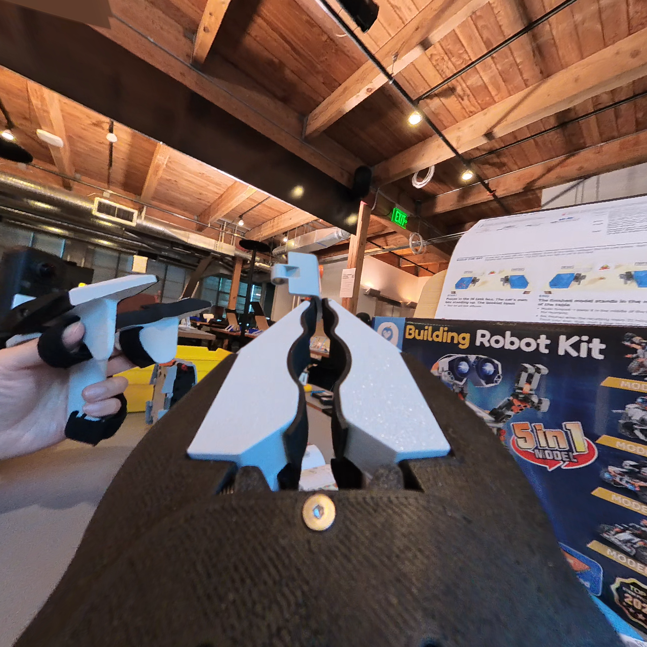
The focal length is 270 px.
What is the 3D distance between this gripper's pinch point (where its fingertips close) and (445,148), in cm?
386.8

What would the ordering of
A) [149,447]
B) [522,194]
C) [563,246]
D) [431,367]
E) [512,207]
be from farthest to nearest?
[512,207]
[522,194]
[563,246]
[431,367]
[149,447]

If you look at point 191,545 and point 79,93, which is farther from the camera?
point 79,93

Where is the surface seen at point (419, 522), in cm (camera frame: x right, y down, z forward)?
(1.7, 3.6, 4.9)

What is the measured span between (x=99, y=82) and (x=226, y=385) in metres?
3.299

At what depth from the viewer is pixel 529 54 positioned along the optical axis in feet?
7.474

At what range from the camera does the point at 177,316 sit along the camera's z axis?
27.9cm

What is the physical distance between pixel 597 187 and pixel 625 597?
5.051 meters

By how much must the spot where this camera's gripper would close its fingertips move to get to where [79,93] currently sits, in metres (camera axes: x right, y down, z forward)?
(-1.861, -1.739, 1.915)

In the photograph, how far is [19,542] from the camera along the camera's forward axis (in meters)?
0.200

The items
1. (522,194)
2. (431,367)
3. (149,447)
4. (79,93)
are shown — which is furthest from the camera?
(522,194)

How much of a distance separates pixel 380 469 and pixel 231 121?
11.649 ft

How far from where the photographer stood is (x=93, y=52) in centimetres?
210.1

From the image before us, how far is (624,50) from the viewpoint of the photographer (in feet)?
6.744

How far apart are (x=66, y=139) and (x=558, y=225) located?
20.899ft

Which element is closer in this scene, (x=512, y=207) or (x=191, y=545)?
(x=191, y=545)

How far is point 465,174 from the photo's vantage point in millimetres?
3580

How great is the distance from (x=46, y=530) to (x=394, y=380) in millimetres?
309

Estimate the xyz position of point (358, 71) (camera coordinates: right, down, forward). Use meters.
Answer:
(0.332, -2.421, 2.609)

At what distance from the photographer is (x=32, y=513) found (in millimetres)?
228

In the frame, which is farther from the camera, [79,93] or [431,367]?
[79,93]

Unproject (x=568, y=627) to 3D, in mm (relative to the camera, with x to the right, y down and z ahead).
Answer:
(35, 43, 39)

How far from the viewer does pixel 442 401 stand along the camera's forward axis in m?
0.077

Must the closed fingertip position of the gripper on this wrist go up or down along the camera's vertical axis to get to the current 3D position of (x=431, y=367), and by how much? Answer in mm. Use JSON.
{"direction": "down", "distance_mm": 70}

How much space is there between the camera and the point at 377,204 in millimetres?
4187

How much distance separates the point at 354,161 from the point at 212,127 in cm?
197.8

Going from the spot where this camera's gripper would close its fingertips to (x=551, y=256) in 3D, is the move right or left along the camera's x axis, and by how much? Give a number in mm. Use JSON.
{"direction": "right", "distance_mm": 350}
